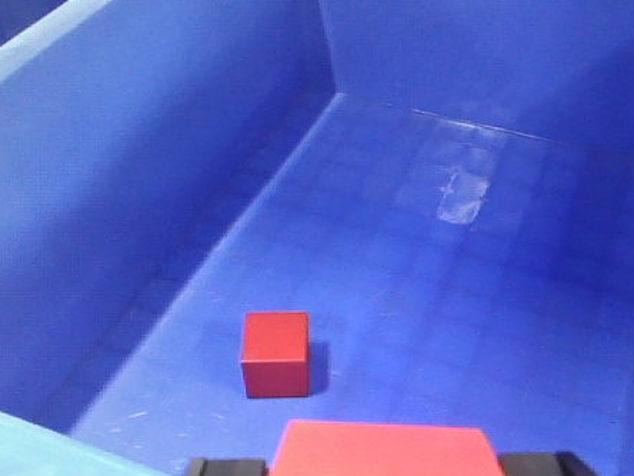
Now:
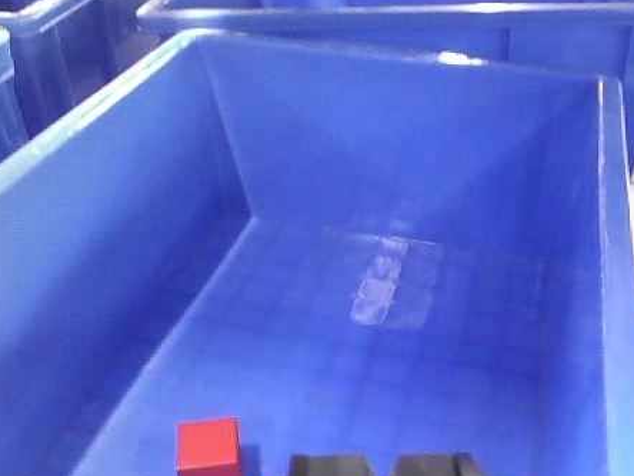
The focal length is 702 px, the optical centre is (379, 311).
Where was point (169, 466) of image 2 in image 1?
[234, 358]
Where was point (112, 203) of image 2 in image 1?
[186, 62]
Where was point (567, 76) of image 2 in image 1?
out of view
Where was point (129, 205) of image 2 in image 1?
[205, 66]
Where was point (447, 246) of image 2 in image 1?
[553, 142]
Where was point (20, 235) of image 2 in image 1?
[85, 88]
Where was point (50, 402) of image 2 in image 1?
[114, 277]
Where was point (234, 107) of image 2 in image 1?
out of view
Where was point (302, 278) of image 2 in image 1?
[387, 165]
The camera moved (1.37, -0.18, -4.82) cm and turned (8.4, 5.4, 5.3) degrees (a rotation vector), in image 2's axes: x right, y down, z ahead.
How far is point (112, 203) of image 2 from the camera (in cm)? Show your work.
Same point in image 1: (186, 62)
Lens distortion: small
Without the rotation = (186, 62) rotated by (-8.4, -5.4, -5.3) degrees = (104, 188)
Shift in y = 188 - 203 = -15 px
Pixels from centre = 188 - 311 = -123 px
Depth = (focal length · move down - pixels from centre · move ahead) / shift = (702 · (-0.18) - (-123) · (-4.82)) / (-15) = (-126.36 - 592.86) / (-15) = -719.22 / (-15) = 47.9 cm
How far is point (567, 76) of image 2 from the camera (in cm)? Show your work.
Same point in image 1: out of view, so can't triangulate
Depth ≈ 54.2 cm
